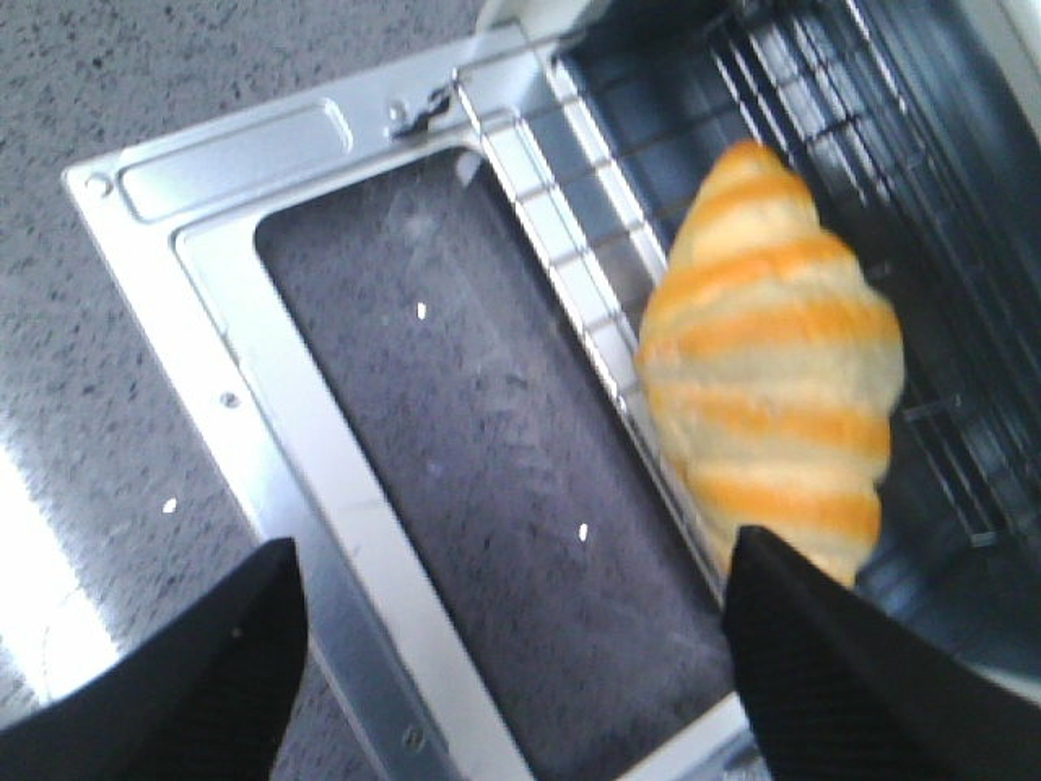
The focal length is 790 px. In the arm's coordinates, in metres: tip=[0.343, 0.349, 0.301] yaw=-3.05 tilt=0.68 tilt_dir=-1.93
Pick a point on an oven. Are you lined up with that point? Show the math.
Oven: at (387, 272)
Going straight down, the gripper lands at: (375, 584)
Error right in the picture ≈ 0.008 m
Error up in the picture ≈ 0.115 m
Picture right, in the arm's axes = (cos(yaw), sin(yaw)) = (cos(-3.05), sin(-3.05)) = (-0.996, -0.091)
Picture up, in the arm's axes = (-sin(yaw), cos(yaw)) = (0.091, -0.996)
Move = error right × picture right + error up × picture up = 0.008 × (-0.996, -0.091) + 0.115 × (0.091, -0.996) = (0.002, -0.115) m
Target = tip + move = (0.343, 0.349) + (0.002, -0.115) = (0.345, 0.234) m
Length of the move = √(0.002² + (-0.115)²) = 0.115 m
Lined up (within 0.02 m)? 0.115 ≥ 0.02, so no
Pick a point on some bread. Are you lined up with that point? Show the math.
Bread: at (771, 353)
Going straight down, the gripper lands at: (375, 584)
Error right in the picture ≈ 0.094 m
Error up in the picture ≈ 0.059 m
Picture right, in the arm's axes = (cos(yaw), sin(yaw)) = (cos(-3.05), sin(-3.05)) = (-0.996, -0.091)
Picture up, in the arm's axes = (-sin(yaw), cos(yaw)) = (0.091, -0.996)
Move = error right × picture right + error up × picture up = 0.094 × (-0.996, -0.091) + 0.059 × (0.091, -0.996) = (-0.088, -0.067) m
Target = tip + move = (0.343, 0.349) + (-0.088, -0.067) = (0.255, 0.282) m
Length of the move = √((-0.088)² + (-0.067)²) = 0.111 m
Lined up (within 0.02 m)? 0.111 ≥ 0.02, so no
